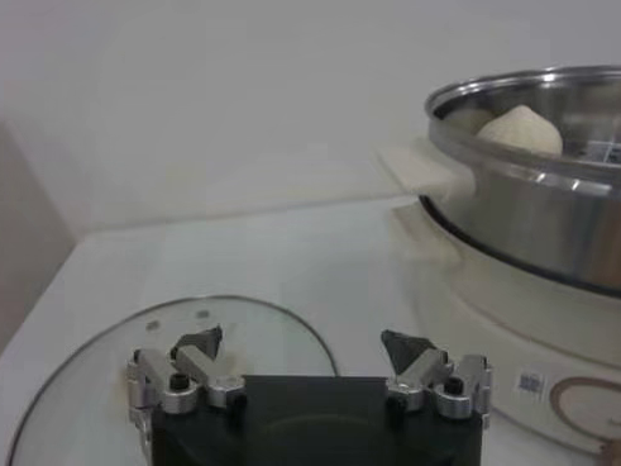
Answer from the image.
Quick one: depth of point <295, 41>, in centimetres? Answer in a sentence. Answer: Along the camera's viewing axis, point <295, 41> is 55.7 centimetres out.
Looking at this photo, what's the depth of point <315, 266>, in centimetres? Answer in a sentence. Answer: Point <315, 266> sits 53.1 centimetres from the camera.
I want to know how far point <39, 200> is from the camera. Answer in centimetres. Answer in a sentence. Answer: Point <39, 200> is at a depth of 62.6 centimetres.
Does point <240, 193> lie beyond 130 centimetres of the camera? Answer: no
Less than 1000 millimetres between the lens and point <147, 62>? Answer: yes
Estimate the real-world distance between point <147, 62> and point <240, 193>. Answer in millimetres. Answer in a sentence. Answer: A string stretched from point <147, 62> to point <240, 193> would measure 226 millimetres.
